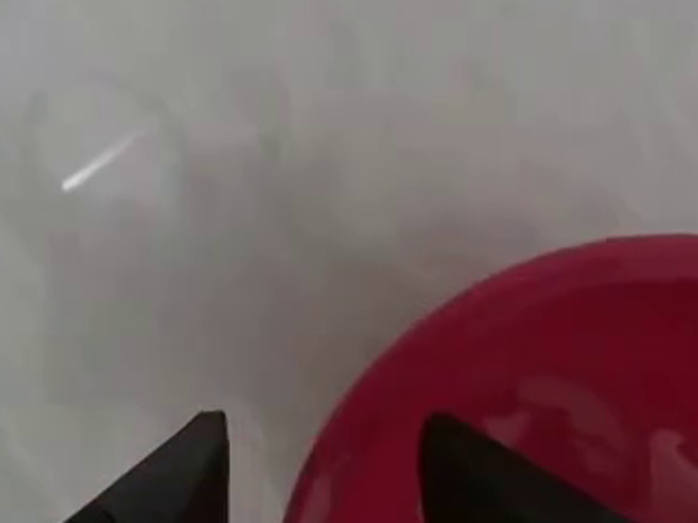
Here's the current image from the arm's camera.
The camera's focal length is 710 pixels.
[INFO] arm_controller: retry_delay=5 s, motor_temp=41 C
Question: For pixel (289, 228) and the red-magenta bowl at (642, 460), whose distance to the camera is larger?
Answer: Checking pixel (289, 228) against the red-magenta bowl at (642, 460), the farther from the camera turns out to be pixel (289, 228).

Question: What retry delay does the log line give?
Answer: 5 s

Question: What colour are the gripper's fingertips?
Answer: Black

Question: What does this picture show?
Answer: It shows part of a shiny, round red dish on a pale surface, with two dark gripper tips at the bottom edge.

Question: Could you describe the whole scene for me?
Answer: A glossy red, rounded dish or bowl is partly in view at the lower right, resting on a pale greyish surface. Two dark gripper tips poke in from the bottom, one of them in front of the dish. A short bright streak stands out on the surface at the upper left, and the image is a little blurry.

